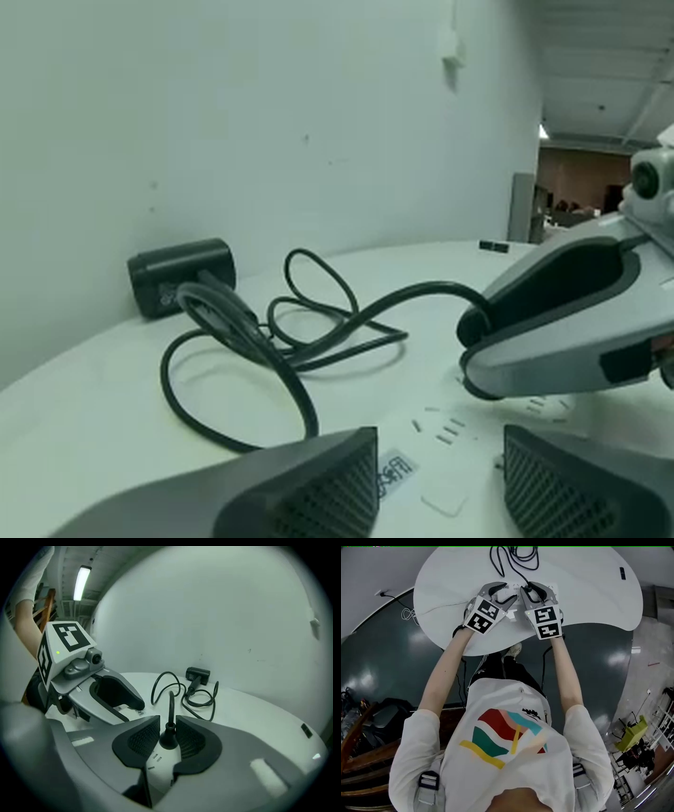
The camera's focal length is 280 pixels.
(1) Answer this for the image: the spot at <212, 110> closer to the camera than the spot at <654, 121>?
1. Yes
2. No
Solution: 1.
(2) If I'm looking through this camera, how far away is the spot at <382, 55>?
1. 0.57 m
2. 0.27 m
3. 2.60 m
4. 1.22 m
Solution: 1.
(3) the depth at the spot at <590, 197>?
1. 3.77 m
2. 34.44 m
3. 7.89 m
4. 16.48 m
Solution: 1.
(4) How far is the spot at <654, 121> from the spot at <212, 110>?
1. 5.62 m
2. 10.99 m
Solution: 1.
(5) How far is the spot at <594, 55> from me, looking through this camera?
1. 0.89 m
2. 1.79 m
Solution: 2.
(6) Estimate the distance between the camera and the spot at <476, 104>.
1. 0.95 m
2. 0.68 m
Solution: 1.
